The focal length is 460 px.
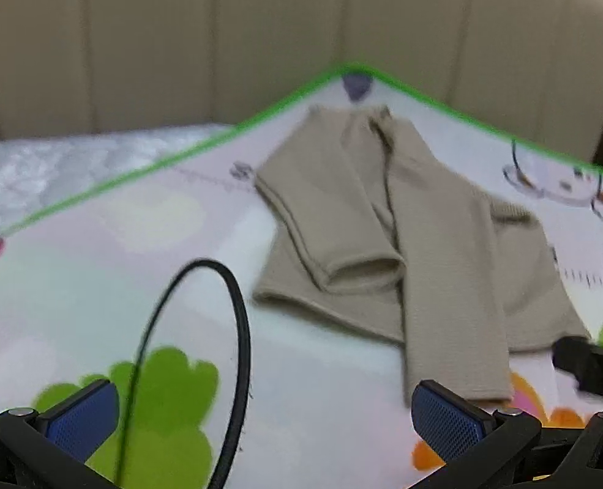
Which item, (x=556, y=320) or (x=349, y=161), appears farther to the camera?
(x=349, y=161)

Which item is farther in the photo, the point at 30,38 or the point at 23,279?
the point at 30,38

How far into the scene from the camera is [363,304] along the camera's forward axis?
0.401m

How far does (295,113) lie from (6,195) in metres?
0.406

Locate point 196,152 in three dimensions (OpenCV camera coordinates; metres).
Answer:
(-0.134, -0.120, 0.566)

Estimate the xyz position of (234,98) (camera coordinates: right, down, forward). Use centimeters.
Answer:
(-9.6, -21.7, 64.0)

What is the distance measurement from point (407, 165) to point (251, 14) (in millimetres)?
296

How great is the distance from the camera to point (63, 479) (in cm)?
6.2

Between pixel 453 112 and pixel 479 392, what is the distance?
0.469m

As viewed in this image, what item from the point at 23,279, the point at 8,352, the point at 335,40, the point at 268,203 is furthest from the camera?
the point at 335,40

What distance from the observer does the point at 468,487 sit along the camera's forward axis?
65mm

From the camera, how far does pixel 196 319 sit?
381 millimetres

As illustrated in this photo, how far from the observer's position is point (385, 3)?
56.6 cm

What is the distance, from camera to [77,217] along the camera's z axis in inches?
17.99

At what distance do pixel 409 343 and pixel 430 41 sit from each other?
0.457 meters

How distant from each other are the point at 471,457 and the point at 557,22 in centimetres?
72.9

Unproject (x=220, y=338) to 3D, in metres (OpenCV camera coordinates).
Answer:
(-0.067, 0.078, 0.369)

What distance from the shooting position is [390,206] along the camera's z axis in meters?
0.496

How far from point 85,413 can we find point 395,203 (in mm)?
429

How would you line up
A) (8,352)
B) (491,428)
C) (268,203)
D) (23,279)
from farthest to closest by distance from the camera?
(268,203) → (23,279) → (8,352) → (491,428)

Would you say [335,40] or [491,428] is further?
[335,40]

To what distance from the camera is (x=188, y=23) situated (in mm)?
567

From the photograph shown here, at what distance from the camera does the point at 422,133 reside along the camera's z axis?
0.632 m
